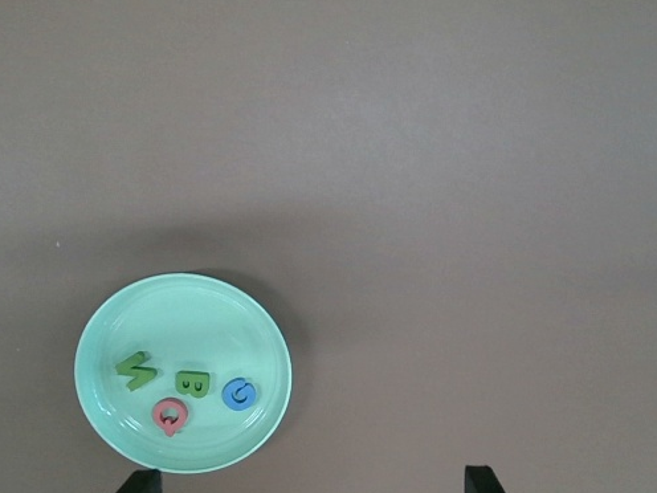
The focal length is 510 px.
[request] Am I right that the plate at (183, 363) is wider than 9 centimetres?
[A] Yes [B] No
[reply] A
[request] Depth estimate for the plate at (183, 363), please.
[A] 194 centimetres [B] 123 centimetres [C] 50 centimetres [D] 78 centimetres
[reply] C
